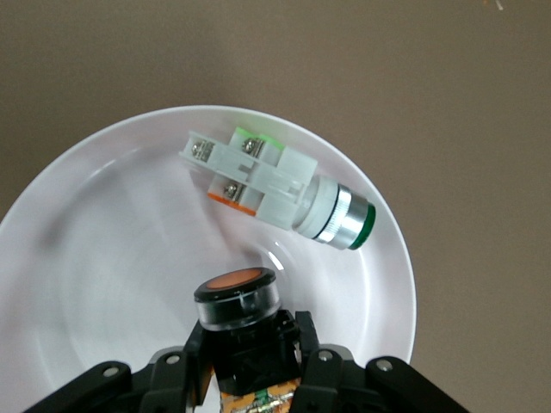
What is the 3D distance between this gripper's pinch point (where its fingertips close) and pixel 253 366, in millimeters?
35

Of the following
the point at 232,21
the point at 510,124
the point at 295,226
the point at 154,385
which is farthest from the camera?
the point at 510,124

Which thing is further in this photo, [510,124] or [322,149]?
[510,124]

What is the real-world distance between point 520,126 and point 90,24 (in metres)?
0.22

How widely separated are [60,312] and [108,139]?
7.9 centimetres

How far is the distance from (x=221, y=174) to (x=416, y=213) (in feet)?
0.35

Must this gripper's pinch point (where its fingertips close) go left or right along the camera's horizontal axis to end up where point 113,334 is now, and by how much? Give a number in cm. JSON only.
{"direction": "left", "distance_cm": 6.4}

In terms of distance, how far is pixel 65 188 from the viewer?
13.8 cm

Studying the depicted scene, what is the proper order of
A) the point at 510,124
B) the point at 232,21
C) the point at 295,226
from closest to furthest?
the point at 295,226 → the point at 232,21 → the point at 510,124

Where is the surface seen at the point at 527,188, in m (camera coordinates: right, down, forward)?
(0.139, -0.011, 0.184)

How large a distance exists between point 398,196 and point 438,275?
0.05 meters

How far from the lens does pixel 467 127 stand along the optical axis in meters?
0.18

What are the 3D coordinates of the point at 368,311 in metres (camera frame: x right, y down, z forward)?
(0.045, 0.051, 0.164)

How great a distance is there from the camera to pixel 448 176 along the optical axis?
0.577 ft

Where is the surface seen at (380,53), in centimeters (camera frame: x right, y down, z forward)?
(5.3, -7.8, 16.8)

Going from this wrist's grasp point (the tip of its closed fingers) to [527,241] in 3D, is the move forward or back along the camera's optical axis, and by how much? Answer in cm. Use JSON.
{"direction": "forward", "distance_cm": 2.1}

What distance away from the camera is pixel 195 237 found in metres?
0.15

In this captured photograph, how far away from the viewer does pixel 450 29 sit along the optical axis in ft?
0.57

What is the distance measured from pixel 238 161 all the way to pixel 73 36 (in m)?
0.10

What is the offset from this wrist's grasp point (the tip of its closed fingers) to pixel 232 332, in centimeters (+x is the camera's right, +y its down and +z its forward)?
(-0.6, -1.2, -3.6)

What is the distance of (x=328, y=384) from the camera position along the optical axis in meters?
0.10

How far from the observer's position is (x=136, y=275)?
0.493ft

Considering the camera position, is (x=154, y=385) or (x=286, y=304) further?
(x=286, y=304)

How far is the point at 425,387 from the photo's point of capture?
0.10 m

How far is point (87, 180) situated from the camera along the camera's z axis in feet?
0.46

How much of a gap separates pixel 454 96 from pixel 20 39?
0.21m

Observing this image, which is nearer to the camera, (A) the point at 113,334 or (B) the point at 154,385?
(B) the point at 154,385
